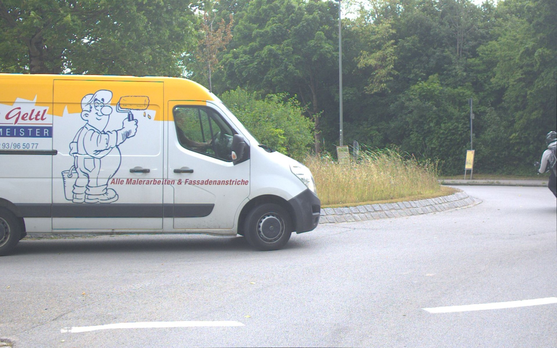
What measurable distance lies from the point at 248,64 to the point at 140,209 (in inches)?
1366

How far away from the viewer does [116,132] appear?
1332 centimetres

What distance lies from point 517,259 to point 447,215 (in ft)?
21.7

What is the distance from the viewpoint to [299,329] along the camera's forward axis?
8297mm

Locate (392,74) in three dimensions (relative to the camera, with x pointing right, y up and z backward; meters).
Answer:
(5.36, 4.42, -45.89)

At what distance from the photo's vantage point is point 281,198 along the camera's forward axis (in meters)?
13.6

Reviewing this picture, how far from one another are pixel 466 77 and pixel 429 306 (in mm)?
37542

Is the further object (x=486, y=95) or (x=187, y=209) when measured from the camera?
(x=486, y=95)

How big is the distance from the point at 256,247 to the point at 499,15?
120 feet

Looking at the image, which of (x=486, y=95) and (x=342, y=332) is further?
(x=486, y=95)

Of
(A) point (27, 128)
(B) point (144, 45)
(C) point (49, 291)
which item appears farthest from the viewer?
(B) point (144, 45)

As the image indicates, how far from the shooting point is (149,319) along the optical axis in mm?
8592

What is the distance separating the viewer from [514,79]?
41.3m

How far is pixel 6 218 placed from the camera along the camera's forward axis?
13.2 m

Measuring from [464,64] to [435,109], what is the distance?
323cm

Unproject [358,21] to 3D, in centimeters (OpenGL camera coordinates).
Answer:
(390, 709, -4748)

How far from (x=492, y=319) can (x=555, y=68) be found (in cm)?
3069

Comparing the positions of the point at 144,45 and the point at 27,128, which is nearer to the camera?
the point at 27,128

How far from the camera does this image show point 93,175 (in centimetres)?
1329

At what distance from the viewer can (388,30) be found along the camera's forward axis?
1988 inches

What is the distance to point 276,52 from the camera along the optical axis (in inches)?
1815

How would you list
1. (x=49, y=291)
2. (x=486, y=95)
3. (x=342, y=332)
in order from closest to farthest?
1. (x=342, y=332)
2. (x=49, y=291)
3. (x=486, y=95)

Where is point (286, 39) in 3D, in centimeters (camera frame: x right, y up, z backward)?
(50, 642, -4916)
